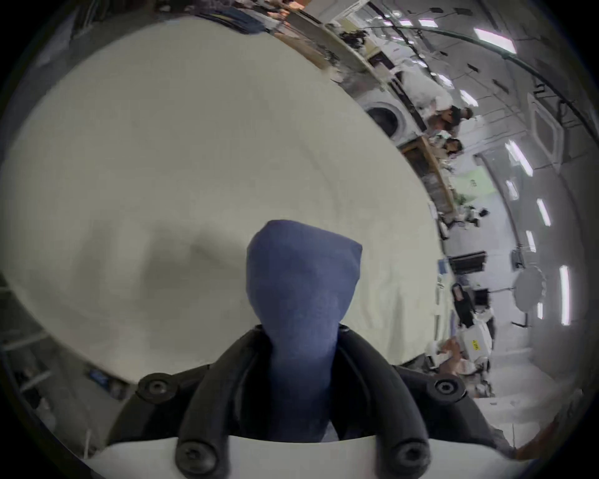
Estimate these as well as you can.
> Is the surface at [387, 263] nearer the camera than the surface at [394, 124], or is it the reverse?
When the surface at [387, 263] and the surface at [394, 124] are compared by distance to the camera, the closer is the surface at [387, 263].
> Guess how far the surface at [242, 313] is from the lens. In m, please. Roughly is fine.
The estimated depth of the surface at [242, 313] from the camera is 0.20 m.
> Is the surface at [436, 275] further back in the scene than the surface at [155, 325]? Reply YES or NO.
YES
> Checking: how far is the surface at [155, 325] from the surface at [387, 263]? In m, please. Roughly is fine.
Going straight from the surface at [155, 325] to the surface at [387, 263] covers 0.50 m.
> Which is at less depth: the surface at [361, 115] or the surface at [205, 122]?
Of the surface at [361, 115] and the surface at [205, 122], the one in front from the camera's view is the surface at [205, 122].
> Can you estimate how far the surface at [242, 313] is from the surface at [205, 122]? In m, please. Roughly is fine.
A straight line from the surface at [205, 122] to the surface at [242, 313] would be 0.28 m long.
